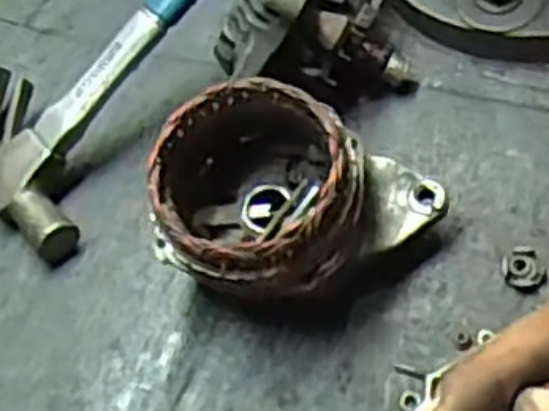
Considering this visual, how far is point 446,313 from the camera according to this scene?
570mm

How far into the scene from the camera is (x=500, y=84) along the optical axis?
657 mm

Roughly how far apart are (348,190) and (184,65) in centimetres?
26.5

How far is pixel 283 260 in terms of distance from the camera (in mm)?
514

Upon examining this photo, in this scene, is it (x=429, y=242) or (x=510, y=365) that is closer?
(x=510, y=365)

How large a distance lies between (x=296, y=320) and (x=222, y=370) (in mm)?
52

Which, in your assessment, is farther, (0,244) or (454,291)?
(0,244)

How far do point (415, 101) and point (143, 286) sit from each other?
220 mm

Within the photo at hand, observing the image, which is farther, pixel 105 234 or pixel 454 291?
pixel 105 234

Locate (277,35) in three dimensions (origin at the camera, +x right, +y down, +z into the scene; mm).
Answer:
(2, -107, 602)

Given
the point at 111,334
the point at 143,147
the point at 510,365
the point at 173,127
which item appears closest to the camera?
the point at 510,365

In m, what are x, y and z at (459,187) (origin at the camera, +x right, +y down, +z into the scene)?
(0.120, -0.011, 0.616)

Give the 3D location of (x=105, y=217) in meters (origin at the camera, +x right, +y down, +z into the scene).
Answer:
(-0.109, 0.007, 0.659)

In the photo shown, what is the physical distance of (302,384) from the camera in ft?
1.854

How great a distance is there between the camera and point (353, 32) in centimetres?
62.0

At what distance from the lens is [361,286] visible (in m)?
0.591

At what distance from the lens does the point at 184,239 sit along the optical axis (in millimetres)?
515

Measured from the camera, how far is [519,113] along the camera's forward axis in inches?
25.25

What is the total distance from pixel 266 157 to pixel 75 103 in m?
0.134

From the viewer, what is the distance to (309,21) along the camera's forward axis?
61.8 cm

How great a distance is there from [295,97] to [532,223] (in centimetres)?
17.5

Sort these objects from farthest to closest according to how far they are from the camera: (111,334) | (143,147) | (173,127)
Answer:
(143,147)
(111,334)
(173,127)

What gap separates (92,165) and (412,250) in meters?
0.235
